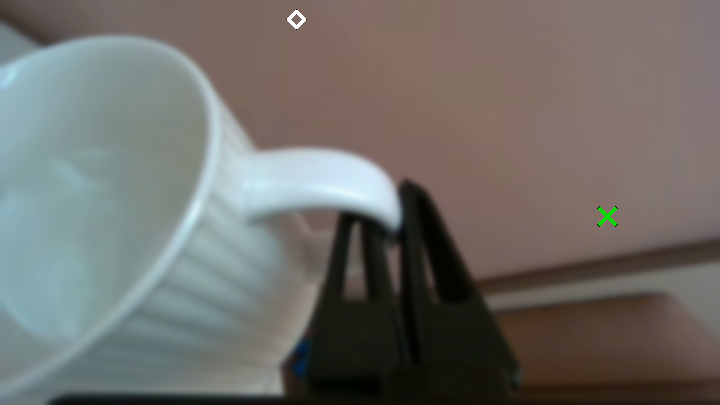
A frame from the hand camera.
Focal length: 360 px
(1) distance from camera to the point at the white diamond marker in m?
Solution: 0.220
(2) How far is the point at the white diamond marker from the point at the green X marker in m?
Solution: 0.310
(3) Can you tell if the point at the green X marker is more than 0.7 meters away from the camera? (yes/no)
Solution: no
